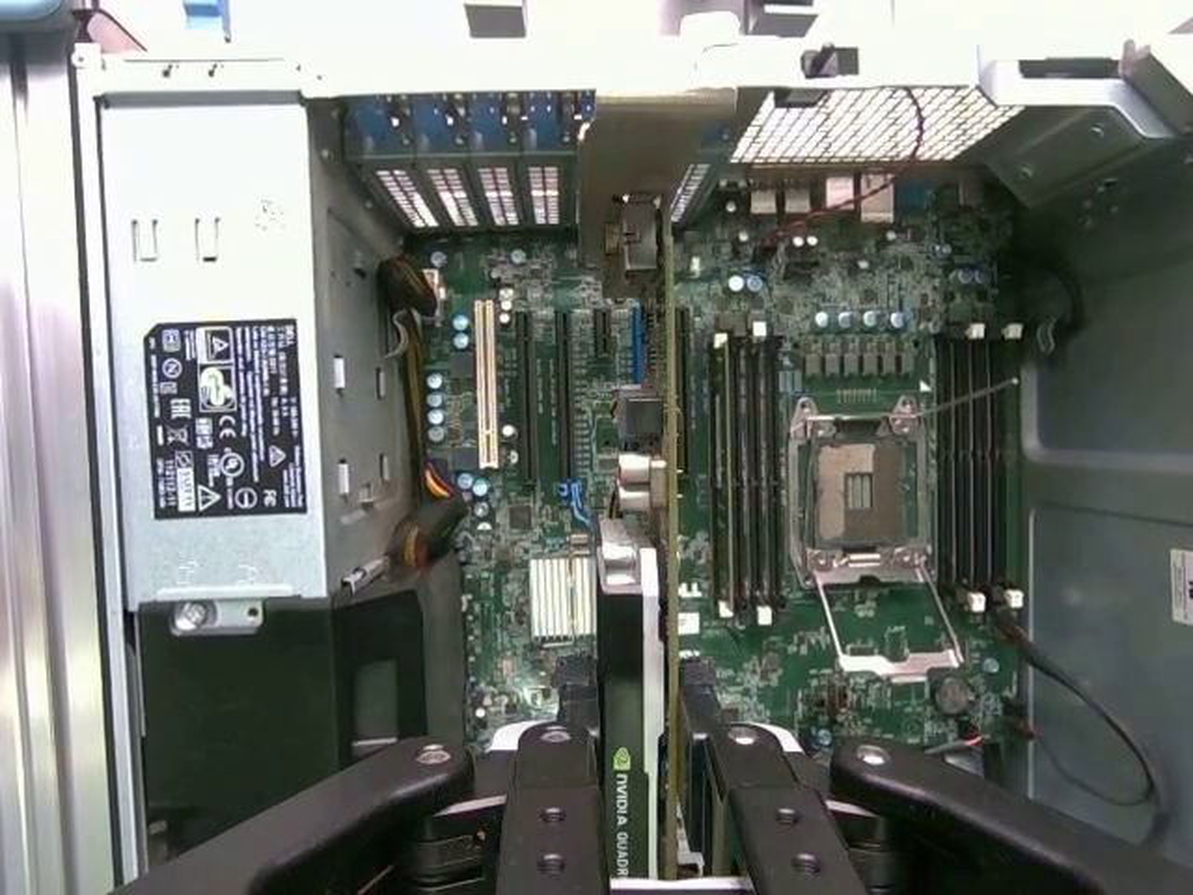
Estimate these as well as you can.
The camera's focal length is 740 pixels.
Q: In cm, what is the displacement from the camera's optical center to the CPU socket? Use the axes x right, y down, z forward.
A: (14.4, 2.6, 39.8)
